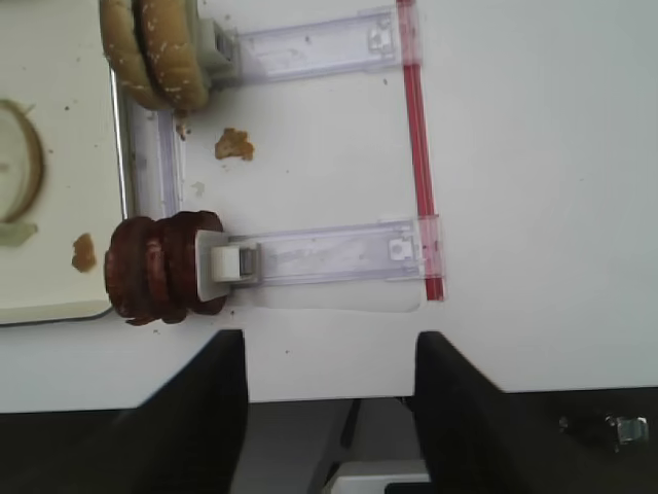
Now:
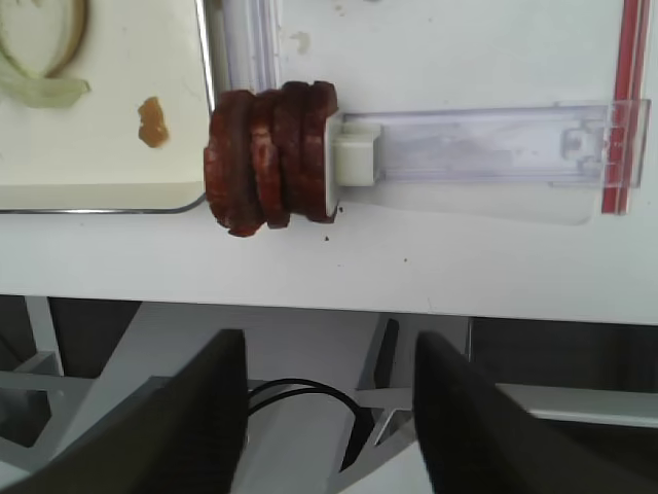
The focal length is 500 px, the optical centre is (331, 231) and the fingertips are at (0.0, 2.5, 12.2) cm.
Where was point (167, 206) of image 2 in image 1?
[87, 314]
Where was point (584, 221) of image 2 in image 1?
[415, 308]
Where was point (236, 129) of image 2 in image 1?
[135, 242]
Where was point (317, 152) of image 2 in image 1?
[192, 254]
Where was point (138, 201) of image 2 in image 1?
[64, 314]
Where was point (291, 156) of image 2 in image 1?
[175, 260]
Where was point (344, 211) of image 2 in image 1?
[237, 314]
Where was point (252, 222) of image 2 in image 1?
[146, 314]
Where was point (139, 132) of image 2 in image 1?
[72, 260]
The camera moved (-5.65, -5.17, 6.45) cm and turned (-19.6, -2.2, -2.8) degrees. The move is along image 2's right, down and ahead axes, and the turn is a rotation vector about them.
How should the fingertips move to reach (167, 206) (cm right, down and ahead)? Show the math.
Same point in image 1: (87, 314)
Lens distortion: small
With the camera's turn undone = (87, 314) rotated by (19.6, 2.2, 2.8) degrees = (110, 130)
Parallax in y = 130 - 206 = -76 px
Pixels from centre = 130 - 231 = -101 px
Depth = (focal length * move down - pixels from centre * move ahead) / parallax = (500 * (-5.17) - (-101) * 6.45) / (-76) = (-2585 - (-651.45)) / (-76) = -1933.55 / (-76) = 25.4 cm
Right of the camera = (x - centre x) * depth / focal length = (167 - 331) * 25.4 / 500 = -8.3 cm
Down from the camera = (y - centre y) * depth / focal length = (206 - 231) * 25.4 / 500 = -1.3 cm
From the fingertips = (right, down, depth) - fingertips = (-8.3, -1.3, 25.4) - (0.0, 2.5, 12.2) = (-8.3, -3.8, 13.2) cm
Between the fingers? no
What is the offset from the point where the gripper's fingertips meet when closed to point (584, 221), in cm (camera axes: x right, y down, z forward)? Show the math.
Same point in image 1: (415, 308)
Lens distortion: small
With the camera's turn undone = (415, 308) rotated by (19.6, 2.2, 2.8) degrees = (436, 140)
Parallax in x = 436 - 584 = -148 px
Pixels from centre = 436 - 331 = 105 px
Depth = (focal length * move right - pixels from centre * move ahead) / parallax = (500 * (-5.65) - 105 * 6.45) / (-148) = (-2825 - 677.25) / (-148) = -3502.25 / (-148) = 23.7 cm
Right of the camera ~ 11.8 cm
Down from the camera ~ -0.4 cm
From the fingertips = (right, down, depth) - fingertips = (11.8, -0.4, 23.7) - (0.0, 2.5, 12.2) = (11.8, -2.9, 11.5) cm
Between the fingers? no
